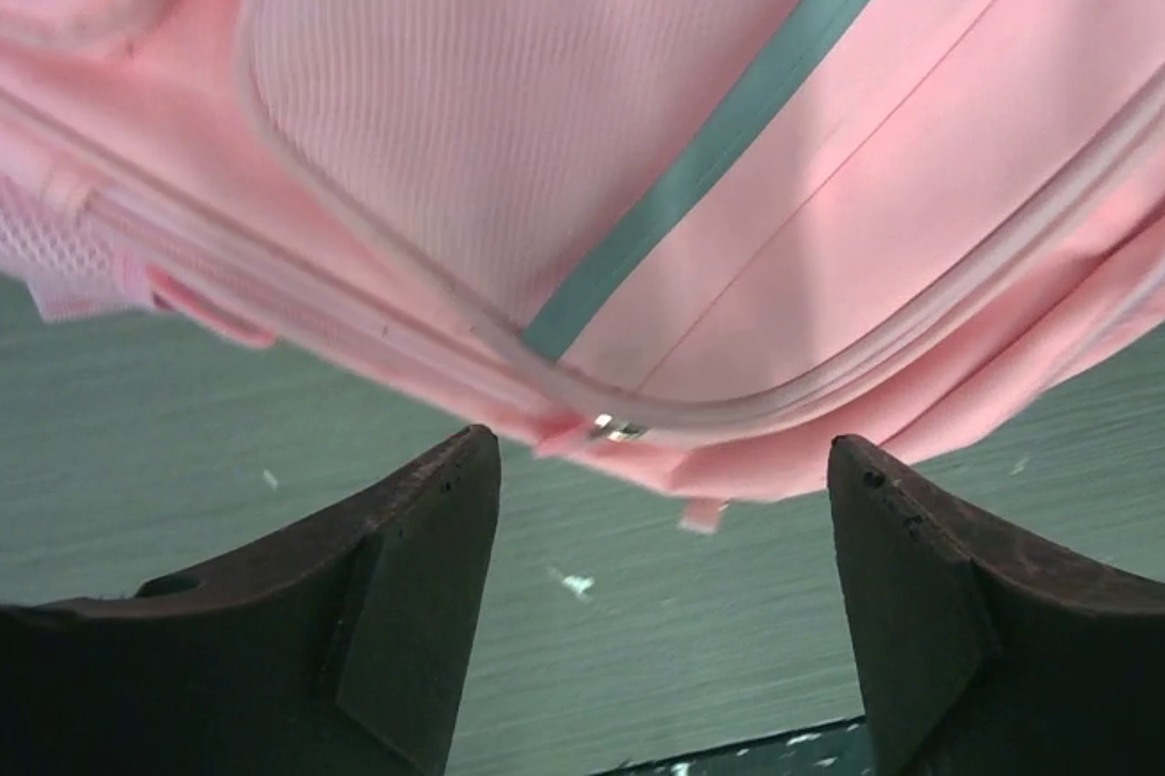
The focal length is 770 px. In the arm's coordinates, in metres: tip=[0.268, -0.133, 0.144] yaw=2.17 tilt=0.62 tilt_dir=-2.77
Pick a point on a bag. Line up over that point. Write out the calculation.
Bag: pixel (714, 191)
Where the gripper would land: (637, 383)
Offset right in the image ≈ 0.017 m
Offset up in the image ≈ 0.046 m
Image right, in the arm's axes = (cos(yaw), sin(yaw)) = (cos(2.17), sin(2.17)) = (-0.564, 0.826)
Image up, in the arm's axes = (-sin(yaw), cos(yaw)) = (-0.826, -0.564)
Move = offset right × image right + offset up × image up = 0.017 × (-0.564, 0.826) + 0.046 × (-0.826, -0.564) = (-0.048, -0.012) m
Goal = tip + move = (0.268, -0.133) + (-0.048, -0.012) = (0.220, -0.145) m
Distance to move = √((-0.048)² + (-0.012)²) = 0.049 m
Lined up to begin with (within 0.02 m)? 0.049 ≥ 0.02, so no
